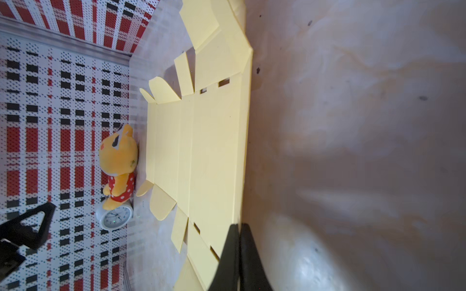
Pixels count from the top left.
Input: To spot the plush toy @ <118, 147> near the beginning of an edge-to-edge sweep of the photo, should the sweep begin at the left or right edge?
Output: left
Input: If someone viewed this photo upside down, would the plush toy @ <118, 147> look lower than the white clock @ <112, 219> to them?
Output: yes
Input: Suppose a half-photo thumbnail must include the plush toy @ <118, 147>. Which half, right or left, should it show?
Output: left
